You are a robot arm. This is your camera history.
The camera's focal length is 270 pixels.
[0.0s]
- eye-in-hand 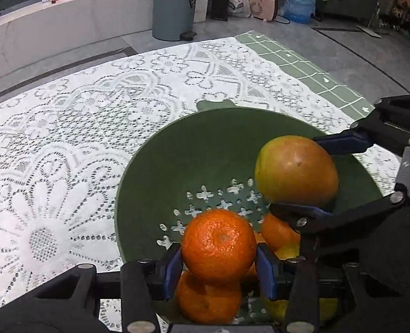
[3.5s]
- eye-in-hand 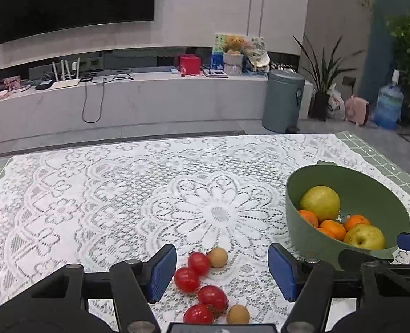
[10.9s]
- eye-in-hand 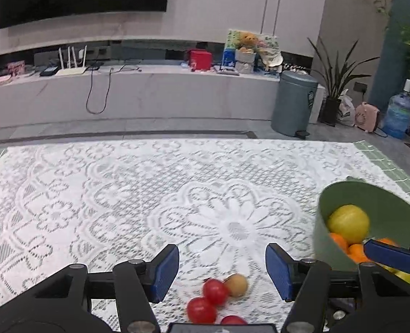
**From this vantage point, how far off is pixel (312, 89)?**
Maybe 1577 mm.

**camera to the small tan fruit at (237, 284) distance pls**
Roughly 272 mm.

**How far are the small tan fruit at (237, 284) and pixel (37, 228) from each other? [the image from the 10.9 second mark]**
I'd say 286 mm.

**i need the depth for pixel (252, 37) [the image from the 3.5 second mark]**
That's 1884 mm.

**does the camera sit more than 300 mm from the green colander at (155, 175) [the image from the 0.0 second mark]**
no

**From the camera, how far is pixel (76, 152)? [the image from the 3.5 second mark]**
588 mm from the camera.

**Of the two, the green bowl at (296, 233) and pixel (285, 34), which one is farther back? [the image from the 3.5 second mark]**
Pixel (285, 34) is more distant.

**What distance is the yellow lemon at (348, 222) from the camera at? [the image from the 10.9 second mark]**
That's 324 mm.

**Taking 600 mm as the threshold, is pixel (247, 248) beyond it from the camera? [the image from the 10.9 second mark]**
no

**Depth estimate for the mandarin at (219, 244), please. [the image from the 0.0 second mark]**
I'd say 129 mm.

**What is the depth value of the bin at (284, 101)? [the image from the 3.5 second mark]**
Looks like 1695 mm.

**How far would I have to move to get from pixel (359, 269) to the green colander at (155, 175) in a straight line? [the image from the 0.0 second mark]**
I get 157 mm.

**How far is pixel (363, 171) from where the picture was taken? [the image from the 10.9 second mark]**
Roughly 566 mm from the viewpoint.

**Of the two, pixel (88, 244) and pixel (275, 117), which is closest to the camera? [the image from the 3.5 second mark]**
That would be pixel (88, 244).

